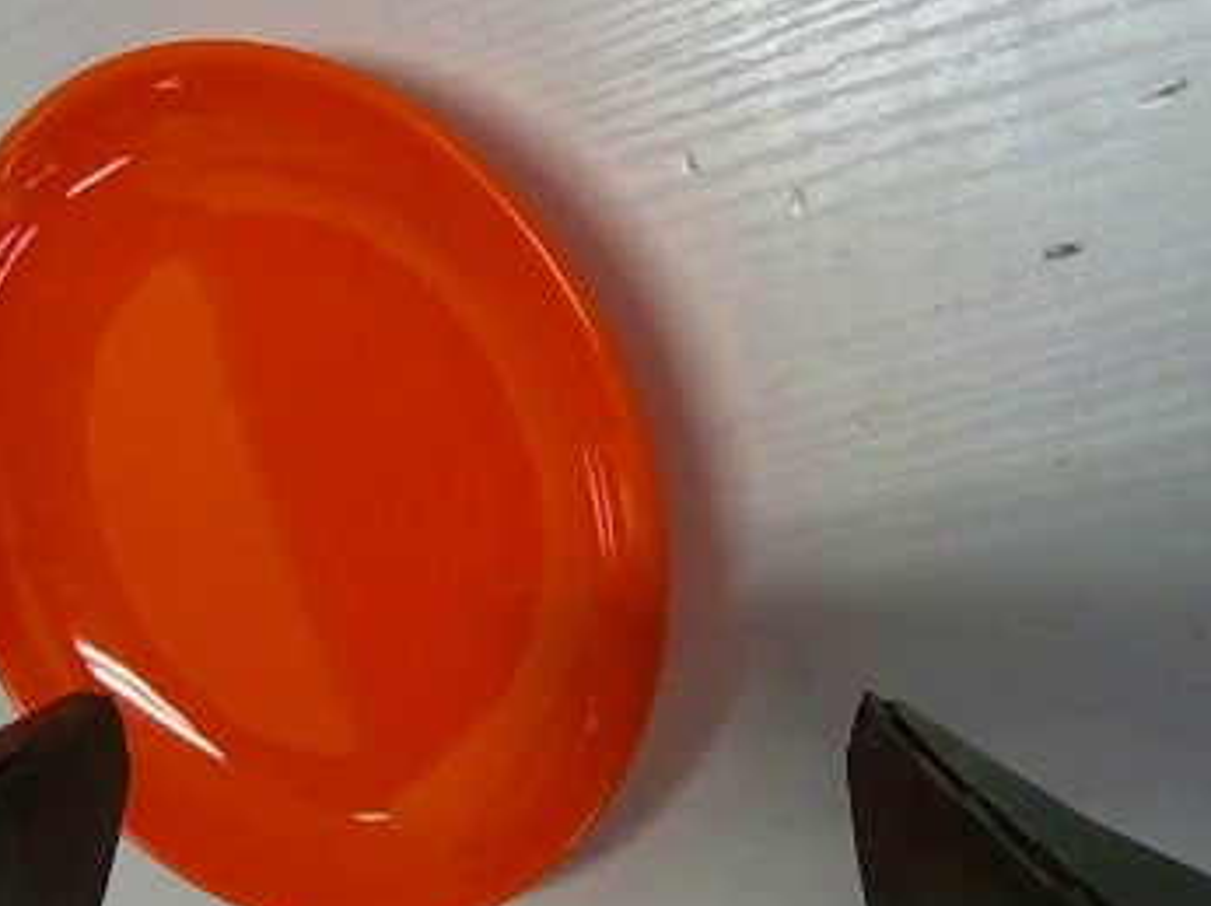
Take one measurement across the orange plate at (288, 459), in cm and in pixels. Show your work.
Real span ≈ 14.5 cm
Edges: (4, 139), (586, 824)
Span in pixels = √((586 - 4)² + (824 - 139)²) = 899 px
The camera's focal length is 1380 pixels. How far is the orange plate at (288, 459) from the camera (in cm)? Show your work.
Distance = focal length × real span / span in pixels = 1380 × 14.5 / 899 = 22.3 cm
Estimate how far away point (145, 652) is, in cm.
25.7
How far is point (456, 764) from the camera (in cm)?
22.9
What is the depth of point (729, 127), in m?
0.19
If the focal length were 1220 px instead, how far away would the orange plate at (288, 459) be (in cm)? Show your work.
Distance = focal length × real span / span in pixels = 1220 × 14.5 / 899 = 19.7 cm
